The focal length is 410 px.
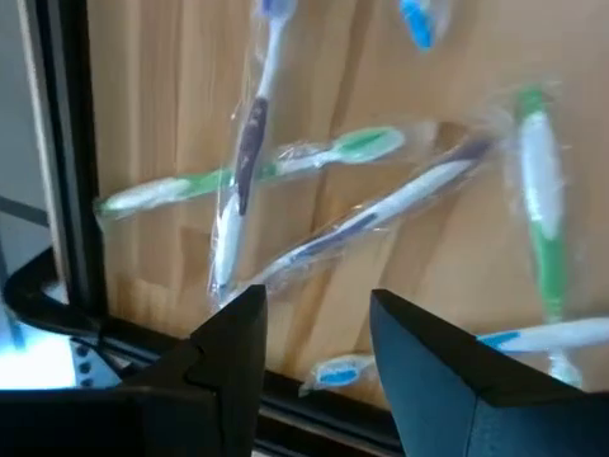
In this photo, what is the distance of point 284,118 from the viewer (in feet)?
0.680

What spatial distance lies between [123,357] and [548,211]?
0.289 metres

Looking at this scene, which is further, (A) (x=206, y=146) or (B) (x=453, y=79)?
(A) (x=206, y=146)

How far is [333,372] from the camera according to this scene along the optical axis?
269 millimetres

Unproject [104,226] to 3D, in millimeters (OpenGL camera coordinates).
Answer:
(-131, 1, -262)

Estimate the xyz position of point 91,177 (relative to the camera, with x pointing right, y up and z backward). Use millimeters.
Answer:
(-131, 32, -245)

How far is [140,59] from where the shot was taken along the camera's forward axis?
0.683 ft

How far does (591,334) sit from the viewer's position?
0.217 meters

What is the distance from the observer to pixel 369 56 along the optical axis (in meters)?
0.185

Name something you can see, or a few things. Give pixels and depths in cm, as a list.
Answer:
- black frame rail [62,165]: 23.5 cm

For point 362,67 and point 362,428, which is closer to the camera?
point 362,67

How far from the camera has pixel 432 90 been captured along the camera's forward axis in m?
0.186

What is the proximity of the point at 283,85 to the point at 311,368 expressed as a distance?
188mm

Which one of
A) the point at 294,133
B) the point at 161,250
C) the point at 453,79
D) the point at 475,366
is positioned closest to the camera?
the point at 475,366

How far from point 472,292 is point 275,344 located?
132 millimetres

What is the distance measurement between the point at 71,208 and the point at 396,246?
199 millimetres

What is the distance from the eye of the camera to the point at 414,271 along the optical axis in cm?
23.2

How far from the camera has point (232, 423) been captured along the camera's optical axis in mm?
67
